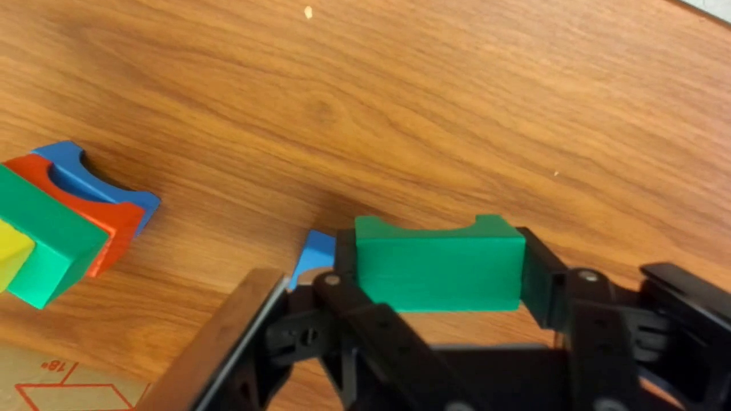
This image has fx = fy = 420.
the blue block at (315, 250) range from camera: 23.9 centimetres
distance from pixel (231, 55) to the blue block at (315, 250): 11.6 centimetres
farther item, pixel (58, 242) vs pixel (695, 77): pixel (695, 77)
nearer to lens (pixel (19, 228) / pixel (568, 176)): pixel (19, 228)
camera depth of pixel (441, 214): 25.2 centimetres
